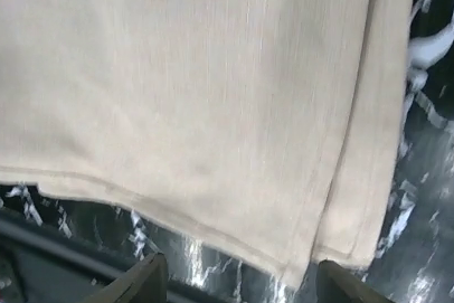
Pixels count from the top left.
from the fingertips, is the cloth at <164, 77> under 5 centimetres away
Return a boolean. false
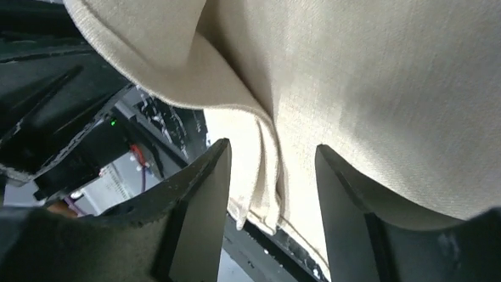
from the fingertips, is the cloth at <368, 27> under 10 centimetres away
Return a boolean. true
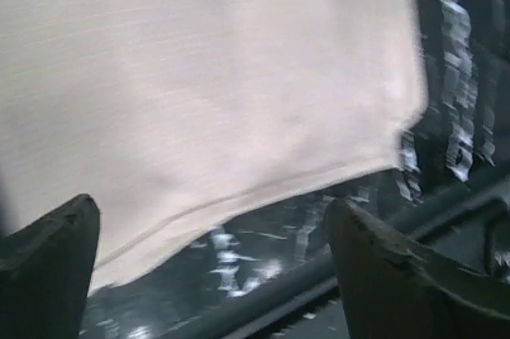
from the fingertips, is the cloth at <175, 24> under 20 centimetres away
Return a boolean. true
